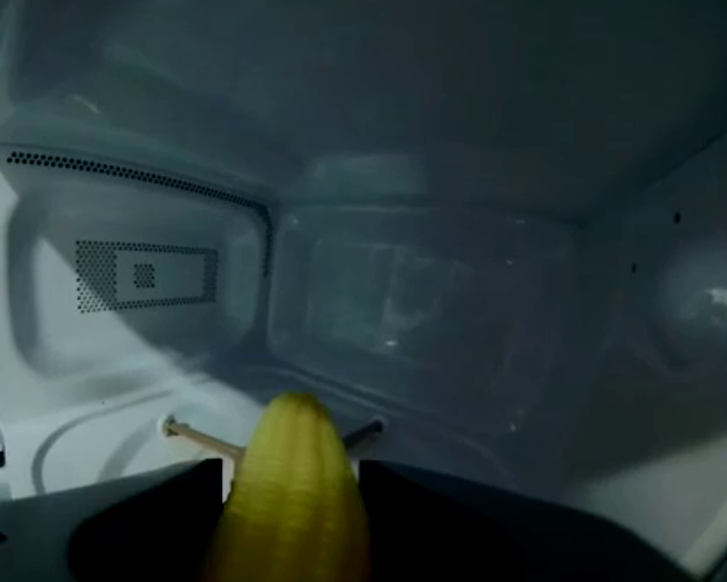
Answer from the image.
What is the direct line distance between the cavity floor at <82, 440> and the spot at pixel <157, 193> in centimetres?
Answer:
18.6 centimeters
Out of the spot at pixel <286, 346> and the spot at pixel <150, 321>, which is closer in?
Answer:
The spot at pixel <150, 321>
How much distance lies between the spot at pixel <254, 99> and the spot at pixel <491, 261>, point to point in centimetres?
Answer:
19.9 centimeters
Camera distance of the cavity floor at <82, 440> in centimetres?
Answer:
8.9 centimeters
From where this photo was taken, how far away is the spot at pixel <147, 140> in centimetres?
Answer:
12.7 centimeters
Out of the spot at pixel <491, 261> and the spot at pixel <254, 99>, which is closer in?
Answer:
The spot at pixel <254, 99>
